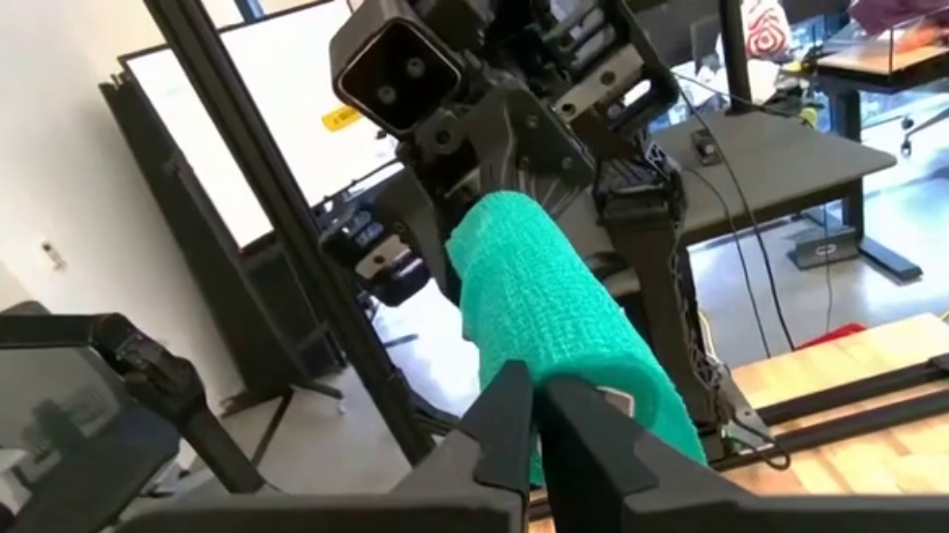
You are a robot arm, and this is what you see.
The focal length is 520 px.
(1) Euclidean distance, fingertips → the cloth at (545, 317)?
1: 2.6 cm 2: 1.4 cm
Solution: 2
